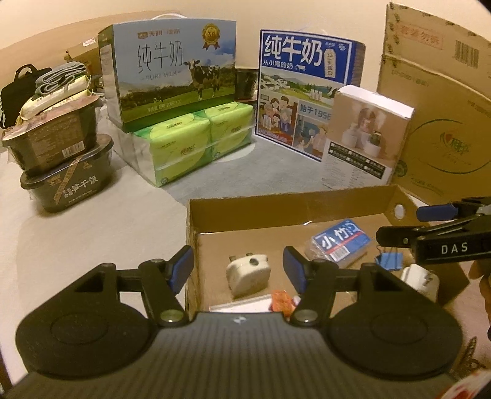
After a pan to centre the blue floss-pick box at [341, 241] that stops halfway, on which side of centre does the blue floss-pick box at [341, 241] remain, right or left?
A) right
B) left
A) right
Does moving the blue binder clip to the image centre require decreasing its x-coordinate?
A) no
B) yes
B) yes
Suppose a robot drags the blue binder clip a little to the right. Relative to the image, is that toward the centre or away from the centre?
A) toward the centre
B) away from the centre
B) away from the centre
